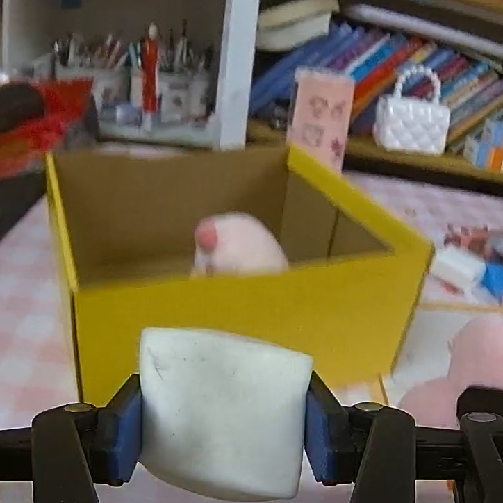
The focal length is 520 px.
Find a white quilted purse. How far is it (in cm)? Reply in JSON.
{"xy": [411, 126], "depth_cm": 78.0}
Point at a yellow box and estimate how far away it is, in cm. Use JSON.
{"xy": [126, 217], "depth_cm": 46.9}
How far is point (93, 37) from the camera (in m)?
0.984
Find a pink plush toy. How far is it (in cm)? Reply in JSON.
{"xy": [233, 242], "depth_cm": 40.7}
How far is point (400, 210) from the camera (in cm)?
69.0
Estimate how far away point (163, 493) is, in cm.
29.3
